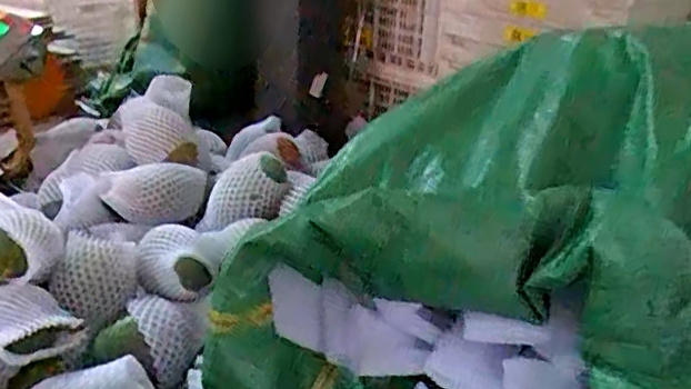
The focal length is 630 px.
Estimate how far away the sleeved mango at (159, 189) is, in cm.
106.4
